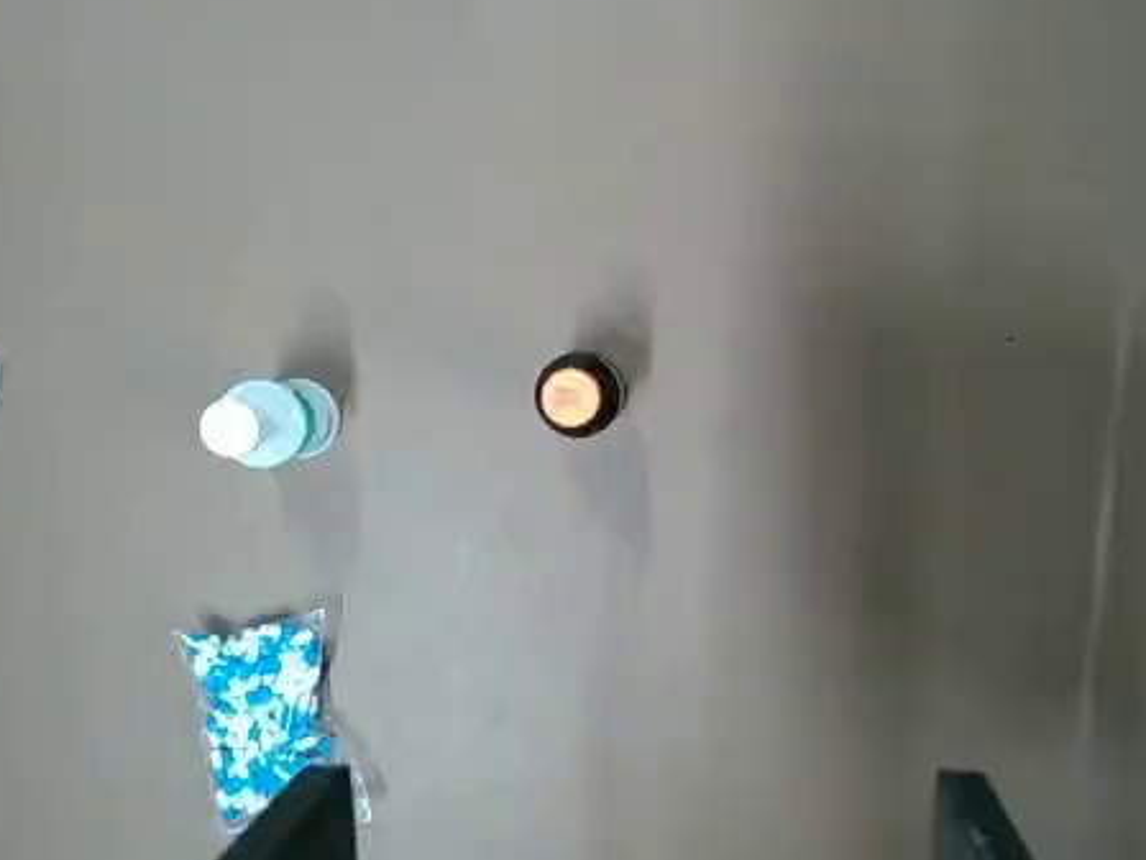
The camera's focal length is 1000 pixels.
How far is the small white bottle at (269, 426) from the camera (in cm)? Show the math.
Actual size: about 4.4 cm
Opposite edges: (269, 382), (269, 467)
Size in pixels = 467 - 382 = 85 px
Depth = focal length * actual size / size in pixels = 1000 * 4.4 / 85 = 51.8 cm
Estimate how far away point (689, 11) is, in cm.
57.2
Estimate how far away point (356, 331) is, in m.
0.58
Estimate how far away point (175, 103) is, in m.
0.57
